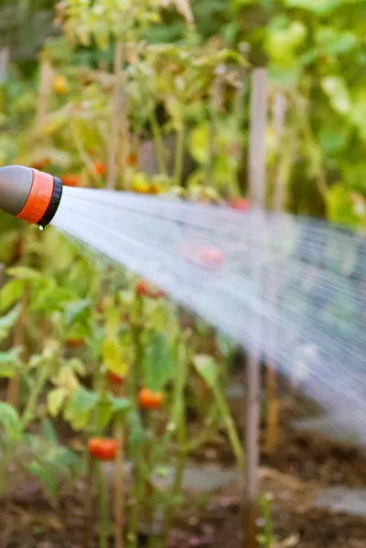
- Estimate how far from the lens the orange ring on nozzle at x=37, y=197 is. Use meters. Just the number.
= 1.33
- Estimate how far from the lens point x=111, y=317 is. Use meters. Just the number.
= 1.84
- Estimate how far from the lens the wooden stake at x=274, y=289 is. Use meters. Just the number.
= 2.61
- Estimate how far from the lens point x=249, y=233 is. Use meters. Just the number.
= 2.29
- Estimate how far from the lens the red tomato at x=203, y=256 is. Use meters. Just the number.
= 2.08
- Estimate how far from the lens point x=296, y=66 is. Use meters. Just the number.
= 2.97
- Estimate the distance between the camera and point x=158, y=378. Use meters. Just the number.
= 1.89
- Please give distance of the wooden stake at x=274, y=289 from the red tomato at x=203, y=256. Use meters. Just the number.
= 0.56
